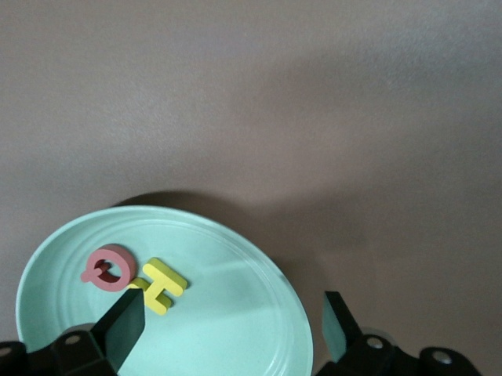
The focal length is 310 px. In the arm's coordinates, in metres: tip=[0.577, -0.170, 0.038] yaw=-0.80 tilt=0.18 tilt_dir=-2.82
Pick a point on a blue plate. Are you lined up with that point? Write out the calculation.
Blue plate: at (238, 321)
Going straight down, the gripper lands at: (242, 271)
Error right in the image ≈ -0.004 m
Error up in the image ≈ -0.040 m
Image right, in the arm's axes = (cos(yaw), sin(yaw)) = (cos(-0.80), sin(-0.80)) = (0.697, -0.717)
Image up, in the arm's axes = (-sin(yaw), cos(yaw)) = (0.717, 0.697)
Move = error right * image right + error up * image up = -0.004 * (0.697, -0.717) + (-0.040) * (0.717, 0.697) = (-0.031, -0.025) m
New position = tip + move = (0.577, -0.170) + (-0.031, -0.025) = (0.546, -0.195) m
Length of the move = sqrt((-0.031)^2 + (-0.025)^2) = 0.040 m
Lined up (within 0.02 m)? 0.040 >= 0.02, so no
